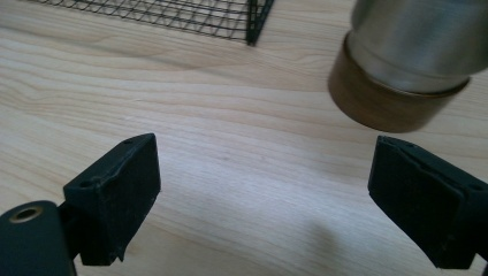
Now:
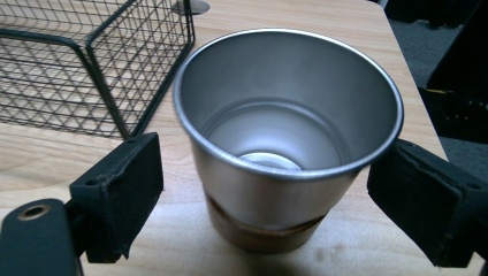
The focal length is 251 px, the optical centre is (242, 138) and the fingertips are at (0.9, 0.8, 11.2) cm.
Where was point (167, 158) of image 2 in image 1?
[285, 58]
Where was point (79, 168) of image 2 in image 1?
[210, 59]
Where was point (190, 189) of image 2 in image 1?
[312, 82]
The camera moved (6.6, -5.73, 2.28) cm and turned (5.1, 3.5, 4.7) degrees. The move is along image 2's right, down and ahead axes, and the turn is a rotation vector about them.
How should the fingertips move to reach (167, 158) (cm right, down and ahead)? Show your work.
Same point in image 1: (285, 58)
Lens distortion: small
Without the rotation = (285, 58) rotated by (-5.1, -3.5, -4.7) degrees = (263, 80)
Disparity in x = 263 - 167 = 96 px
Pixels from centre = 263 - 242 = 21 px
Depth = (focal length * move right - pixels from centre * move ahead) / disparity = (251 * 6.6 - 21 * 2.28) / 96 = (1656.6 - 47.88) / 96 = 1608.72 / 96 = 16.8 cm
Right of the camera = (x - centre x) * depth / focal length = (167 - 242) * 16.8 / 251 = -5.0 cm
Down from the camera = (y - centre y) * depth / focal length = (158 - 138) * 16.8 / 251 = 1.3 cm
From the fingertips = (right, down, depth) - fingertips = (-5.0, 1.3, 16.8) - (0.9, 0.8, 11.2) = (-5.9, 0.5, 5.6) cm
Would closing now pinch that exact spot? no
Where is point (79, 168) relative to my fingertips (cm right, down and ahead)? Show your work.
Same point in image 1: (210, 59)
Lens distortion: small
Without the rotation = (210, 59) rotated by (-5.1, -3.5, -4.7) degrees = (190, 86)
Disparity in x = 190 - 79 = 111 px
Pixels from centre = 190 - 242 = -52 px
Depth = (focal length * move right - pixels from centre * move ahead) / disparity = (251 * 6.6 - (-52) * 2.28) / 111 = (1656.6 - (-118.56)) / 111 = 1775.16 / 111 = 16.0 cm
Right of the camera = (x - centre x) * depth / focal length = (79 - 242) * 16.0 / 251 = -10.4 cm
Down from the camera = (y - centre y) * depth / focal length = (168 - 138) * 16.0 / 251 = 1.9 cm
From the fingertips = (right, down, depth) - fingertips = (-10.4, 1.9, 16.0) - (0.9, 0.8, 11.2) = (-11.3, 1.1, 4.8) cm
Would closing now pinch that exact spot? no
